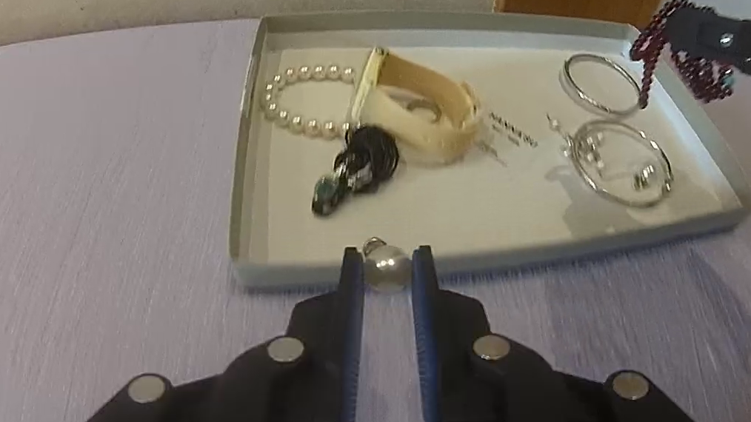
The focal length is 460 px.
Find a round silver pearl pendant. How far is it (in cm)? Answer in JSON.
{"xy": [387, 267], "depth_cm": 12.7}
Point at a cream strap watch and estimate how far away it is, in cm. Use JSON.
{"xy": [445, 137], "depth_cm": 22.9}
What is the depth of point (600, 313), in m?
0.192
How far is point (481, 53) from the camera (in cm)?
32.3
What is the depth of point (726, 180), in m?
0.237
